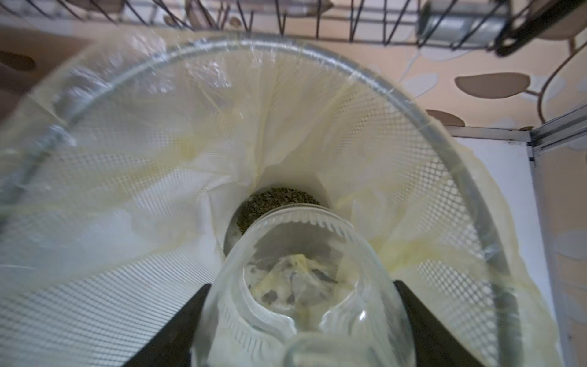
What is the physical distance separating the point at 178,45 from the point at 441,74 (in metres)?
0.339

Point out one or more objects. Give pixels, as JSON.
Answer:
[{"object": "clear glass jar", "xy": [301, 253]}]

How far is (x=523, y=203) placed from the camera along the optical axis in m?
0.372

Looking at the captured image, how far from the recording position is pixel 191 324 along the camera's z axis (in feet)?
0.251

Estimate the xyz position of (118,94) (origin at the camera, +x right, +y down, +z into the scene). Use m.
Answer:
(-0.118, -0.052, 0.135)

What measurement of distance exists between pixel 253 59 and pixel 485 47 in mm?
299

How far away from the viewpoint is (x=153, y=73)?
4.97 inches

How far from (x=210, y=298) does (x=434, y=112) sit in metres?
0.437

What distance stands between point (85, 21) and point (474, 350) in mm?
458

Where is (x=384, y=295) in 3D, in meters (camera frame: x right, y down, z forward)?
(0.035, 0.043, 0.083)

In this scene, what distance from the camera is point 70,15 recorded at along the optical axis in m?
0.244

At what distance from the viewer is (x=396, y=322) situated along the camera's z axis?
0.078 m

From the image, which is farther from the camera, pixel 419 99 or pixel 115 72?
pixel 419 99

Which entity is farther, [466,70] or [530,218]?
[530,218]

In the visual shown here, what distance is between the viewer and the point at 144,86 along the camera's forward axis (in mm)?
135

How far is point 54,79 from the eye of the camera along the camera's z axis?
0.120 metres

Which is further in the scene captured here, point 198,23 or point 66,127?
point 198,23

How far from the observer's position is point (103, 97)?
0.435ft
